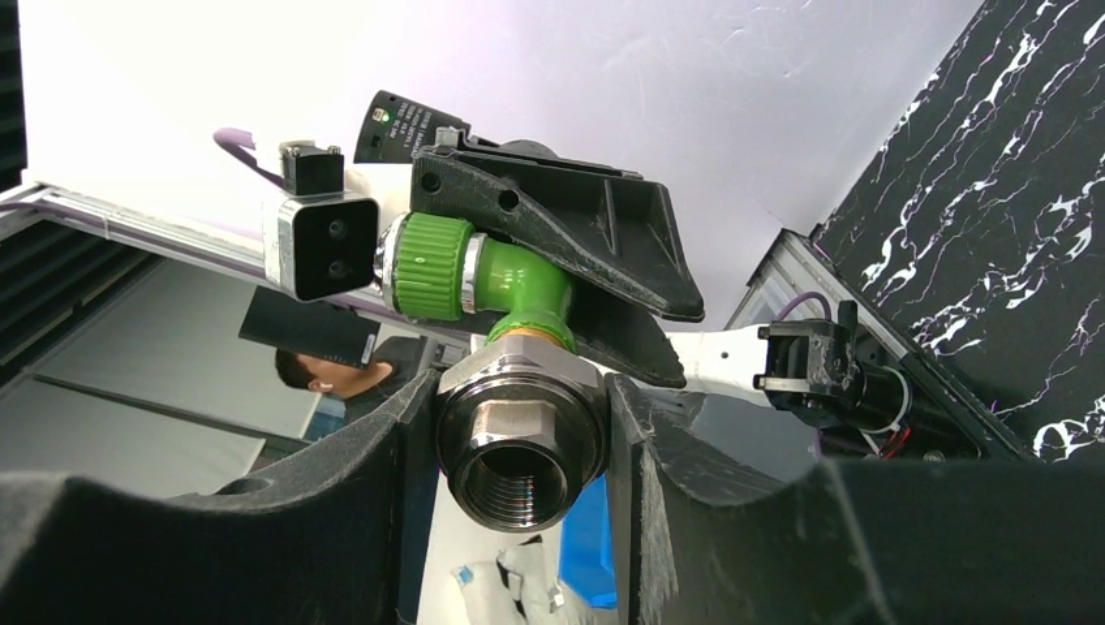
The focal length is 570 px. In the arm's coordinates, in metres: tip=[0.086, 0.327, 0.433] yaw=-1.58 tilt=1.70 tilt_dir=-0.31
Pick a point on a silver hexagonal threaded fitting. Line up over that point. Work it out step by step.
Silver hexagonal threaded fitting: pixel (523, 435)
Going straight down, the gripper lands: right of the picture
Gap right in the picture ≈ 0.013 m, ignoring height (the point only appears left of the landing spot because of the viewpoint)
Gap up in the picture ≈ -0.034 m
Picture right, in the arm's axes = (cos(yaw), sin(yaw)) = (cos(-1.58), sin(-1.58)) = (-0.009, -1.000)
Picture up, in the arm's axes = (-sin(yaw), cos(yaw)) = (1.000, -0.009)
Move = gap right × picture right + gap up × picture up = 0.013 × (-0.009, -1.000) + (-0.034) × (1.000, -0.009) = (-0.034, -0.013) m
Target = tip + move = (0.086, 0.327) + (-0.034, -0.013) = (0.052, 0.314) m
Distance to move = √((-0.034)² + (-0.013)²) = 0.036 m
Lined up to begin with (within 0.02 m)? 0.036 ≥ 0.02, so no
